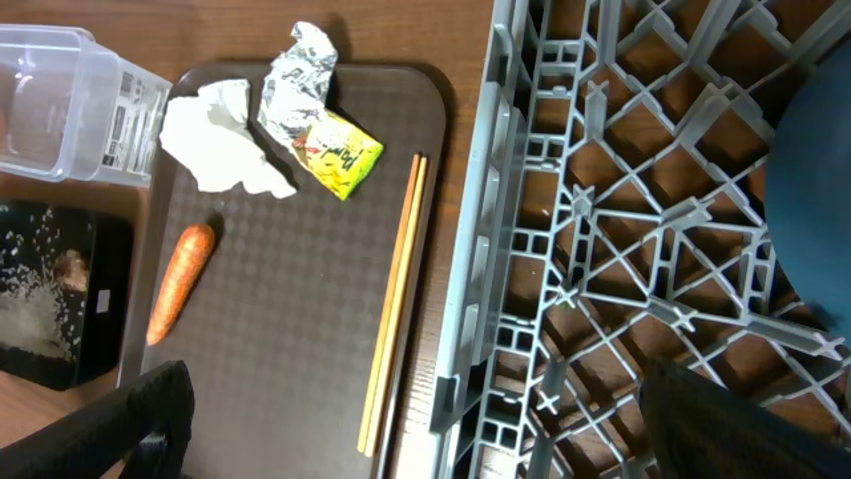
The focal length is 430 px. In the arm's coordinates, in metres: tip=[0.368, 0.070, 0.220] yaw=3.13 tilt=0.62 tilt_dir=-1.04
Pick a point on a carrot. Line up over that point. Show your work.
Carrot: pixel (196, 241)
Going straight down, the gripper lands at: (532, 316)
Offset right in the image ≈ -0.295 m
Offset up in the image ≈ 0.058 m
Image right, in the arm's axes = (cos(yaw), sin(yaw)) = (cos(3.13), sin(3.13)) = (-1.000, 0.012)
Image up, in the arm's axes = (-sin(yaw), cos(yaw)) = (-0.012, -1.000)
Move = offset right · image right + offset up · image up = -0.295 · (-1.000, 0.012) + 0.058 · (-0.012, -1.000) = (0.294, -0.062) m
New position = tip + move = (0.368, 0.070) + (0.294, -0.062) = (0.662, 0.008) m
Length of the move = √(0.294² + (-0.062)²) = 0.300 m
Lined up already (within 0.02 m)? 0.300 ≥ 0.02, so no
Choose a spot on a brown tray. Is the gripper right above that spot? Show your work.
Brown tray: pixel (275, 331)
Going straight down, the gripper lands at: (532, 316)
Offset right in the image ≈ -0.223 m
Offset up in the image ≈ -0.023 m
Image right, in the arm's axes = (cos(yaw), sin(yaw)) = (cos(3.13), sin(3.13)) = (-1.000, 0.012)
Image up, in the arm's axes = (-sin(yaw), cos(yaw)) = (-0.012, -1.000)
Move = offset right · image right + offset up · image up = -0.223 · (-1.000, 0.012) + (-0.023) · (-0.012, -1.000) = (0.223, 0.020) m
New position = tip + move = (0.368, 0.070) + (0.223, 0.020) = (0.591, 0.090) m
Length of the move = √(0.223² + 0.020²) = 0.224 m
Lined up (within 0.02 m)? 0.224 ≥ 0.02, so no
